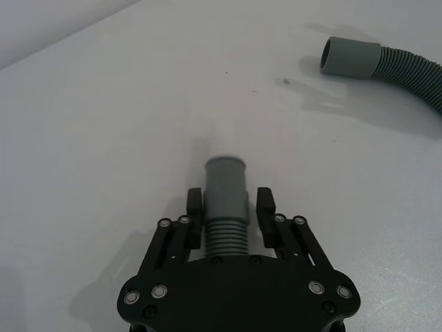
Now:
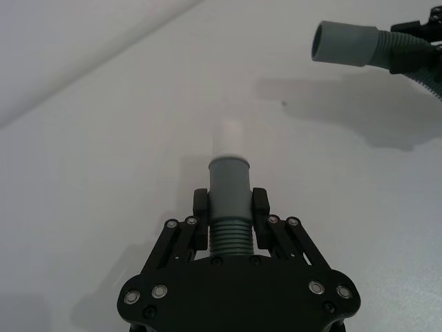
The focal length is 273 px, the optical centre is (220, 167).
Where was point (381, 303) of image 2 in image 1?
[377, 288]
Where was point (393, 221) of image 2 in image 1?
[391, 208]
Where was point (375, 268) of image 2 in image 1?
[372, 254]
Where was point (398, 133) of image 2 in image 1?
[400, 122]
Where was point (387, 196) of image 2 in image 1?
[386, 183]
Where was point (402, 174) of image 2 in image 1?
[402, 163]
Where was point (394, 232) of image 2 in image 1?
[392, 219]
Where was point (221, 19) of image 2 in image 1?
out of view
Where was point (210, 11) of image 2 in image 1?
out of view
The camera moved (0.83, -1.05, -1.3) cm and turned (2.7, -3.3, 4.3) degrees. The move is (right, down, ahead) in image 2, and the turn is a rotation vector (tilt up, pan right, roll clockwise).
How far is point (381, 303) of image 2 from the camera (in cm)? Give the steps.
Same point in image 1: (377, 288)
Lens distortion: small
Without the rotation = (377, 288) rotated by (-2.7, 3.3, -4.3) degrees = (412, 295)
Parallax in x = 412 - 381 = 31 px
Pixels from centre = 412 - 220 = 192 px
Depth = (focal length * move right - pixels from centre * move ahead) / parallax = (273 * 0.83 - 192 * (-1.3)) / 31 = (226.59 - (-249.6)) / 31 = 476.19 / 31 = 15.4 cm
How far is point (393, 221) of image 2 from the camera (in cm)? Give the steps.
Same point in image 1: (391, 208)
Lens distortion: small
Without the rotation = (391, 208) rotated by (-2.7, 3.3, -4.3) degrees = (418, 209)
Parallax in x = 418 - 393 = 25 px
Pixels from centre = 418 - 220 = 198 px
Depth = (focal length * move right - pixels from centre * move ahead) / parallax = (273 * 0.83 - 198 * (-1.3)) / 25 = (226.59 - (-257.4)) / 25 = 483.99 / 25 = 19.4 cm
